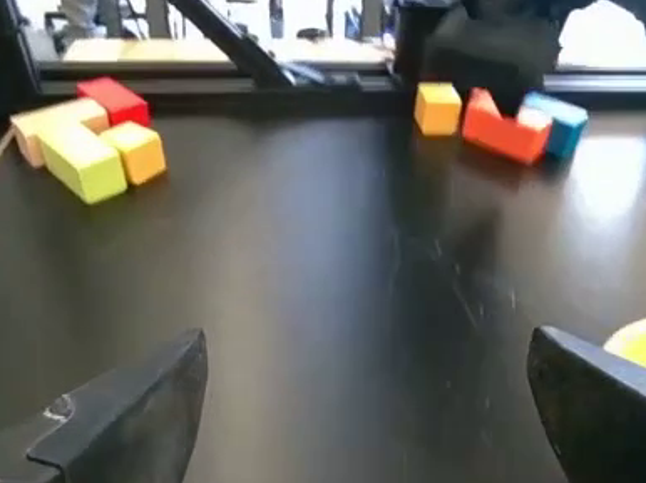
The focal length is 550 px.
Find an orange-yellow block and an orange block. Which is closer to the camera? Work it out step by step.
Orange-yellow block: pixel (128, 136), depth ≈ 38.7 cm
Orange block: pixel (511, 136), depth ≈ 43.8 cm
Comparison: 38.7 < 43.8
Answer: orange-yellow block
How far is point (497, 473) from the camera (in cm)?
23.2
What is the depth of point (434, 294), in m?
0.316
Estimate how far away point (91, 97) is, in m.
0.431
